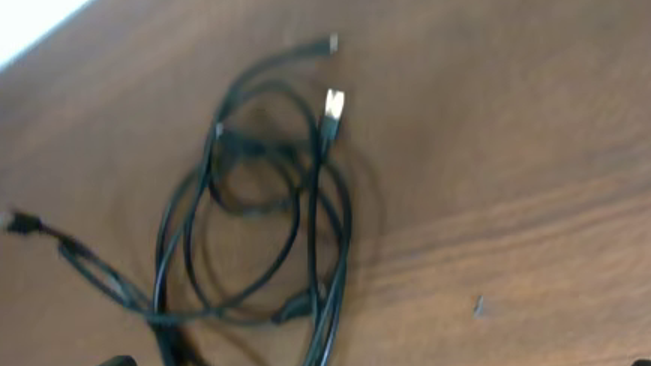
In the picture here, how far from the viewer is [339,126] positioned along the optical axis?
1.223ft

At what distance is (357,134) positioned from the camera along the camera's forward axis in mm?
362

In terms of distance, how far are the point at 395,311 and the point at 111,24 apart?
0.466 m

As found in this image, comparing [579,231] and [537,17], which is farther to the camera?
[537,17]

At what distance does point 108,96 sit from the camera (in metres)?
0.555

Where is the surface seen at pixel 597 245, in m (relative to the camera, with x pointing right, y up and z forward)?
(0.152, -0.034, 0.254)

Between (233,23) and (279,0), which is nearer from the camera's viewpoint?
(279,0)

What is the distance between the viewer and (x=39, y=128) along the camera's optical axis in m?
0.623

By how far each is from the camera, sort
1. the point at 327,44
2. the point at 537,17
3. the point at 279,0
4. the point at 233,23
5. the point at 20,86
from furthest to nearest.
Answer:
the point at 20,86, the point at 233,23, the point at 279,0, the point at 327,44, the point at 537,17

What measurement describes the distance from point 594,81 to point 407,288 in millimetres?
172

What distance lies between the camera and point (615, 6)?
0.909 ft

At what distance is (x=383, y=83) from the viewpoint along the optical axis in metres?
0.360

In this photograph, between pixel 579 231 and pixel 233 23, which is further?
pixel 233 23

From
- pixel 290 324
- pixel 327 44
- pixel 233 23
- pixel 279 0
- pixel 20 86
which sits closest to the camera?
pixel 290 324

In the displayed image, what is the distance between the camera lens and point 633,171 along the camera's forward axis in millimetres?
252

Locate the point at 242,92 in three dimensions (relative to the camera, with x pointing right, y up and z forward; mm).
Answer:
(-70, 78, 441)

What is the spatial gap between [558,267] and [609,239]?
3.2cm

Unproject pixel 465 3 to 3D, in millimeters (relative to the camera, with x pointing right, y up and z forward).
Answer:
(97, 124, 335)

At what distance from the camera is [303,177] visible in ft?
1.247

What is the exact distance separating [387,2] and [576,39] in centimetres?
14.5

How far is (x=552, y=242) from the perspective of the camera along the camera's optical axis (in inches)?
10.56

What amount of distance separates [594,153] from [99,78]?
1.681 feet

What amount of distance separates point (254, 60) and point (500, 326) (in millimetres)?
301
